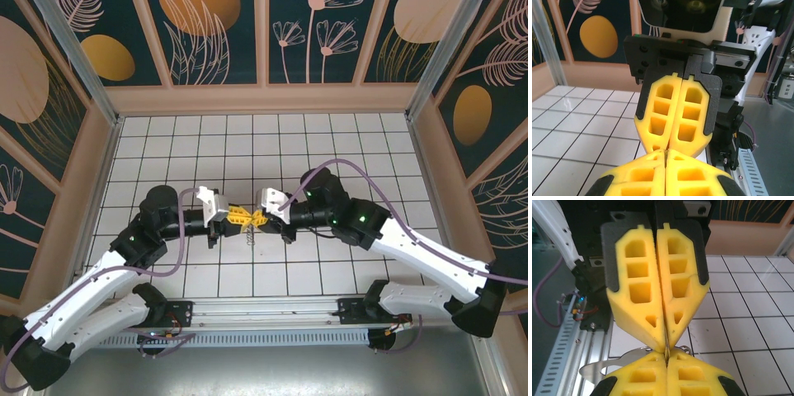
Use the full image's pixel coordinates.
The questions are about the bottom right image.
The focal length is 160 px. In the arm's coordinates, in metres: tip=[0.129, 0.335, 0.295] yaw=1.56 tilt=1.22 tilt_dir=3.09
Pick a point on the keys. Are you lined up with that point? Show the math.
Keys: pixel (667, 345)
Going straight down, the gripper lands at: (666, 359)
Gap right in the image ≈ -0.002 m
Gap up in the image ≈ -0.002 m
Image right, in the arm's axes = (cos(yaw), sin(yaw)) = (cos(1.56), sin(1.56)) = (0.011, 1.000)
Image up, in the arm's axes = (-sin(yaw), cos(yaw)) = (-1.000, 0.011)
Move = gap right × image right + gap up × image up = -0.002 × (0.011, 1.000) + (-0.002) × (-1.000, 0.011) = (0.002, -0.002) m
New position = tip + move = (0.129, 0.335) + (0.002, -0.002) = (0.131, 0.333) m
Length of the move = √(0.002² + (-0.002)²) = 0.003 m
Lined up (within 0.02 m)? 0.003 < 0.02, so yes
